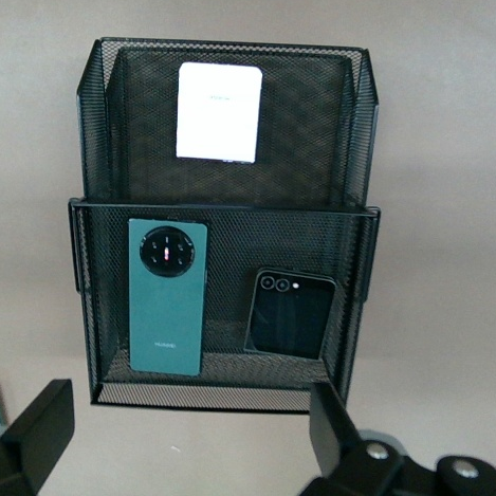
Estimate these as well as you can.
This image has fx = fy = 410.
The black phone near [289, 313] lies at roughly 36.9 cm from the camera.
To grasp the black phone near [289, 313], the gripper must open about 7.0 cm.
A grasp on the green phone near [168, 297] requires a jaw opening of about 6.7 cm.
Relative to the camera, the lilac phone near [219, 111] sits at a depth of 38.6 cm.
